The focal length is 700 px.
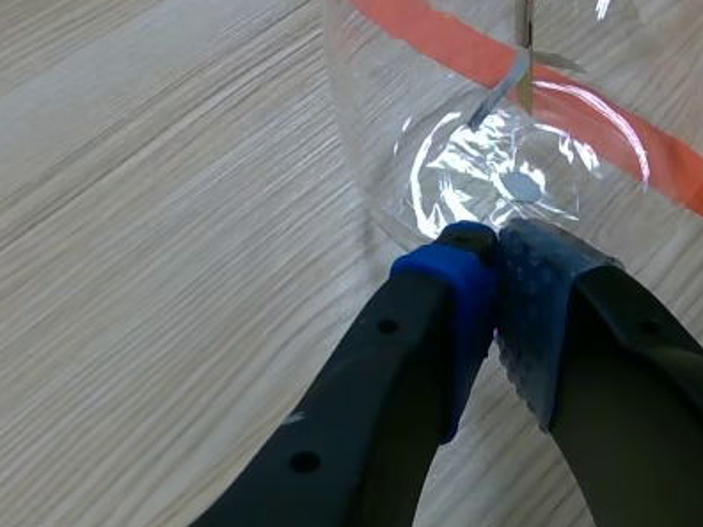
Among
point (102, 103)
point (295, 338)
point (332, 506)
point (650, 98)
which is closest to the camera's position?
point (332, 506)

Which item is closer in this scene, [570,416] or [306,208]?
[570,416]

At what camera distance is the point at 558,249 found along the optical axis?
0.108 m

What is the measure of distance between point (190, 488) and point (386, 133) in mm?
92

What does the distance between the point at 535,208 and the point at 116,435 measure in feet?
0.372

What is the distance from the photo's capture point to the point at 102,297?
20.1 cm

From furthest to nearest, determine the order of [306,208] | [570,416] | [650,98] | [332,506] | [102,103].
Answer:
[102,103], [306,208], [650,98], [570,416], [332,506]

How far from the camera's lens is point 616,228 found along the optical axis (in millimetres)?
164

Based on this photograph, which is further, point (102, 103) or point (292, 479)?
point (102, 103)

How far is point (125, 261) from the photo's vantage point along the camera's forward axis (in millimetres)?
207

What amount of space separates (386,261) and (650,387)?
112 mm

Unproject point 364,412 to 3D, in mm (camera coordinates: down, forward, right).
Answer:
(16, 76, 2)

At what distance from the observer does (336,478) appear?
0.067m

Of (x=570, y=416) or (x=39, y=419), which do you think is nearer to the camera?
(x=570, y=416)

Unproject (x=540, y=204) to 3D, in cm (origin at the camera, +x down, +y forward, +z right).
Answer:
(-1.3, 15.5, 4.3)

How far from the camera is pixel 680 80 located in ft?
0.450

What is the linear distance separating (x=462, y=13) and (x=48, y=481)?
14.1 cm

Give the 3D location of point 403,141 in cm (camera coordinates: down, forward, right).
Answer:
(-2.7, 15.5, 1.2)

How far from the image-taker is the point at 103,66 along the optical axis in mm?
259

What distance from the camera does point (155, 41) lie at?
26.1 centimetres

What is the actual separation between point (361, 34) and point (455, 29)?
0.069 feet

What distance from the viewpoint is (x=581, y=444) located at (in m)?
0.102

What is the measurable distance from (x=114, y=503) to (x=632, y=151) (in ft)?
0.467
